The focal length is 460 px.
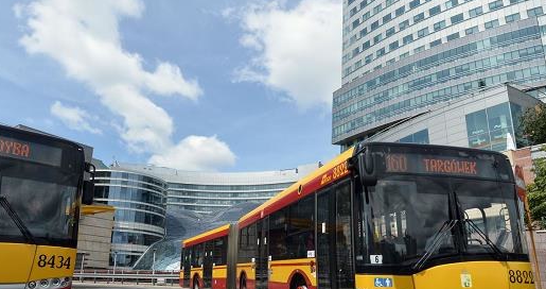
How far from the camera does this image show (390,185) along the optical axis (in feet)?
23.1

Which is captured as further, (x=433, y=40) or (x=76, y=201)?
(x=433, y=40)

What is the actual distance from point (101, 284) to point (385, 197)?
117 ft

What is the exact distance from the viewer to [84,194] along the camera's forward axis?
8438mm

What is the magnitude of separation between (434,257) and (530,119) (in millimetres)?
42619

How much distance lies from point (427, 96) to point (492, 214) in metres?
74.8

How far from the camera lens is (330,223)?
858 cm

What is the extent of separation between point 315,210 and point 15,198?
553 cm

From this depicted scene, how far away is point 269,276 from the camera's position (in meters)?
12.4

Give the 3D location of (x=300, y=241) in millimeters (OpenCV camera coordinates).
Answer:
(610, 2158, 10263)

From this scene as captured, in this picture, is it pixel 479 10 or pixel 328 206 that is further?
pixel 479 10

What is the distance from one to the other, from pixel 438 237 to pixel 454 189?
35.3 inches

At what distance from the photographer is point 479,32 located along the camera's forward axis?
251 ft

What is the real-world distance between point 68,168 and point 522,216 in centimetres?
753

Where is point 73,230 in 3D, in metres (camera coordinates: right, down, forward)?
(-3.45, 1.48, 7.84)

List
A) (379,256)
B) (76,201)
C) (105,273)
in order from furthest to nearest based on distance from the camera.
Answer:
1. (105,273)
2. (76,201)
3. (379,256)

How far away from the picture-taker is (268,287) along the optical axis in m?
12.4

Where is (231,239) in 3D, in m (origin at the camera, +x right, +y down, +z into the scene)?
(-1.55, 3.56, 17.20)

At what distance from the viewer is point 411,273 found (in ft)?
21.3

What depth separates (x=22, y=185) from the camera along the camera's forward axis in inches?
295

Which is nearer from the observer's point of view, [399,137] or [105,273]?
[105,273]

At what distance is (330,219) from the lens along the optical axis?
862 cm

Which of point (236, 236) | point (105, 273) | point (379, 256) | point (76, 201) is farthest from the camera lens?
point (105, 273)
